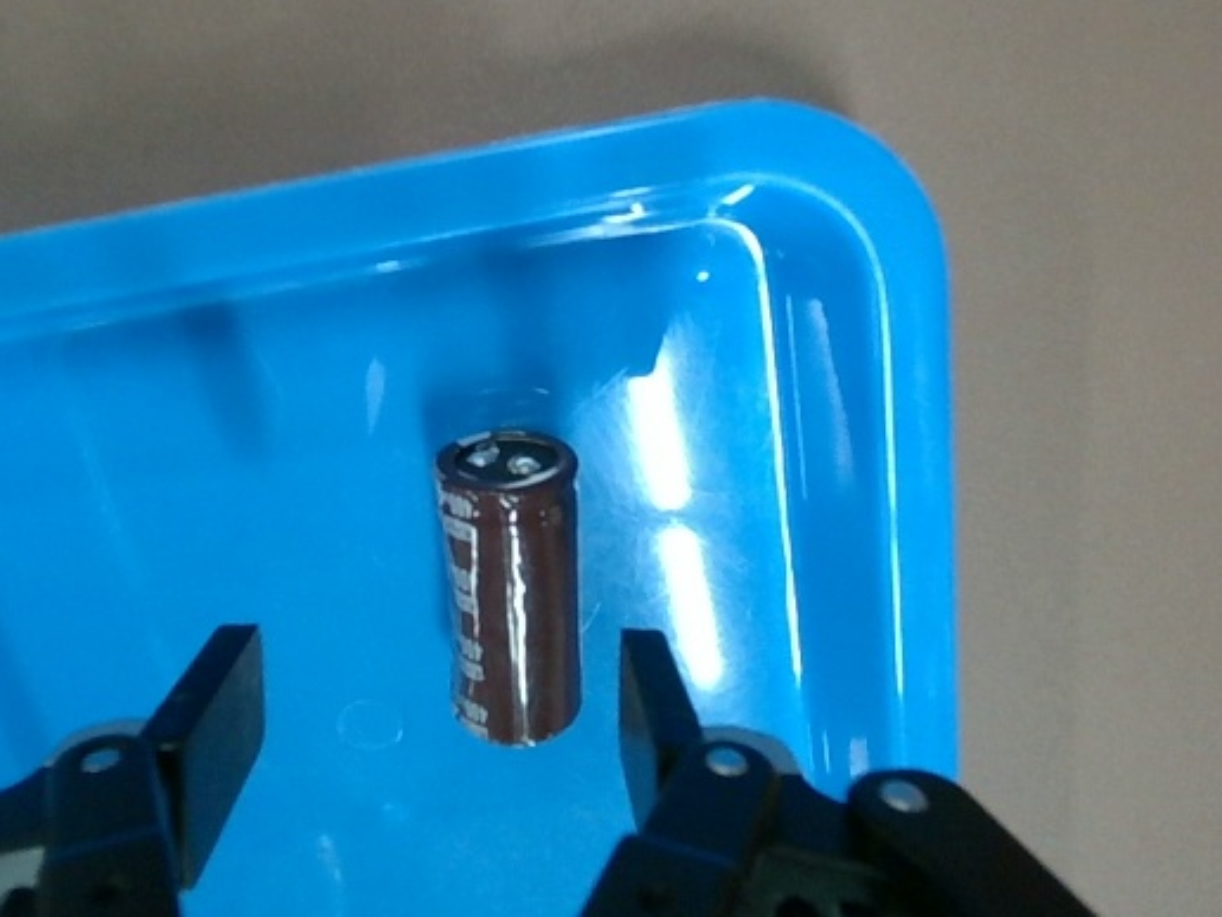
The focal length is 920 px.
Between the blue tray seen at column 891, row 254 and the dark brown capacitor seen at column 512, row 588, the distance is 95 millimetres.
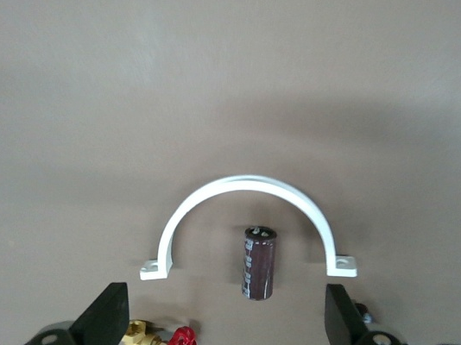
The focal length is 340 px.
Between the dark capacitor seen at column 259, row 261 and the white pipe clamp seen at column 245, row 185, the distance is 70 millimetres.
